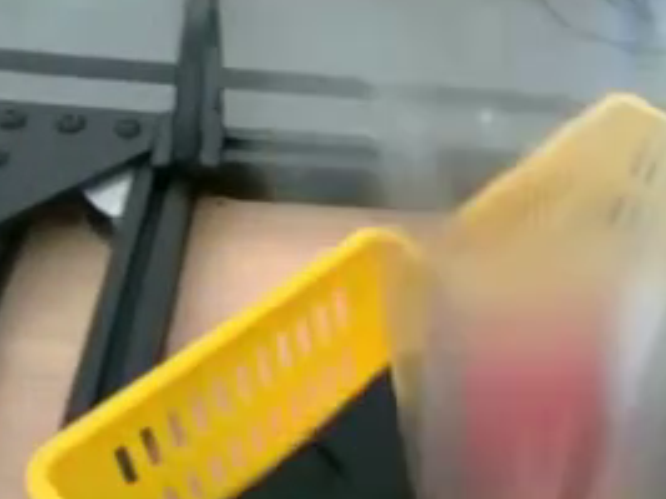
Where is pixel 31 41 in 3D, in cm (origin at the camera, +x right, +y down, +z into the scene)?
(-63.4, -44.5, 180.3)

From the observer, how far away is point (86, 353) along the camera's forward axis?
0.251 meters

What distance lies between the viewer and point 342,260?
22.6 cm

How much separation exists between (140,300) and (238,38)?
1.663 m

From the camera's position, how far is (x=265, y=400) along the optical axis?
228 millimetres

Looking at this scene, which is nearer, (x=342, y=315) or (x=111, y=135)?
(x=342, y=315)

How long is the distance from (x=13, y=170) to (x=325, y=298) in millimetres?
128

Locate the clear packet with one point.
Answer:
(599,392)

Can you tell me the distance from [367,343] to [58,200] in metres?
0.117

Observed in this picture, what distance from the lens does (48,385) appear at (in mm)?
263

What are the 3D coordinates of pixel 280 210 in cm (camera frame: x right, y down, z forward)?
(-1.9, -1.5, 31.2)

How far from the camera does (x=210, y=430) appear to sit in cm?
21.7

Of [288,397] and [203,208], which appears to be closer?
[288,397]

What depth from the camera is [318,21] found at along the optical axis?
1.907 meters

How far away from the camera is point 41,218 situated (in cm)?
30.5

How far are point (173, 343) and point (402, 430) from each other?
20.2cm

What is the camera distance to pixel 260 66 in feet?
5.851
